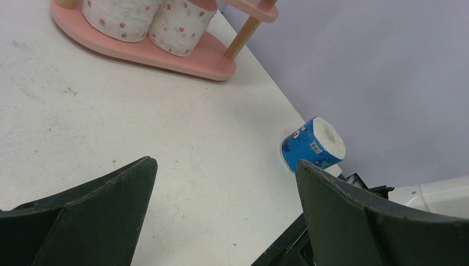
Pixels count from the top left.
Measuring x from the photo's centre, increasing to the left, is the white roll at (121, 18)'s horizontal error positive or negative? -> positive
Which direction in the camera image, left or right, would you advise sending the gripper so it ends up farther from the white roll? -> right
